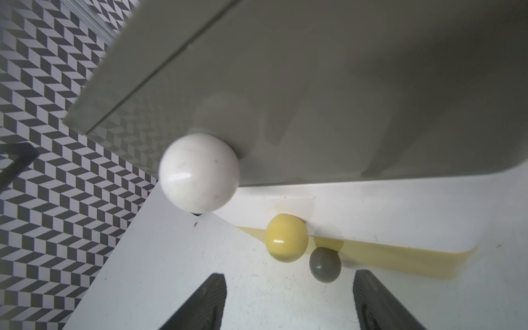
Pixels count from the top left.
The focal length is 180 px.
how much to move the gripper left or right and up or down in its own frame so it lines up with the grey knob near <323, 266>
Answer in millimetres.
In the gripper's frame, pointing the fingers straight at the grey knob near <323, 266> calls for a shift of 32mm to the right and 41mm down.
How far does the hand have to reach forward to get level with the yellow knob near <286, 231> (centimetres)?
Something like 2.5cm.
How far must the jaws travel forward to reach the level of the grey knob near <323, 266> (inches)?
The grey knob near <323, 266> is 1.6in ahead.
